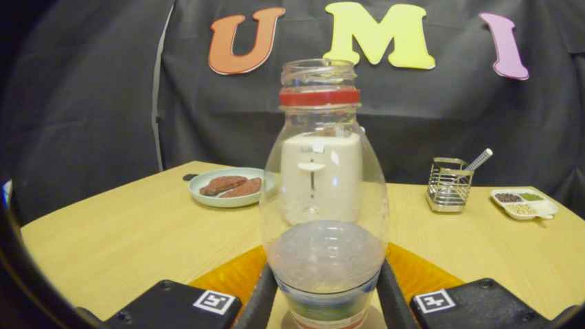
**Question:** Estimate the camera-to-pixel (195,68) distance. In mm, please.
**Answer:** 797 mm

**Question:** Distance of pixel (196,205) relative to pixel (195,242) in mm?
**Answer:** 144 mm

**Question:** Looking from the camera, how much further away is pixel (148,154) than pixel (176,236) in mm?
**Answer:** 553 mm

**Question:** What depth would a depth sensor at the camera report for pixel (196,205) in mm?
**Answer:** 451 mm

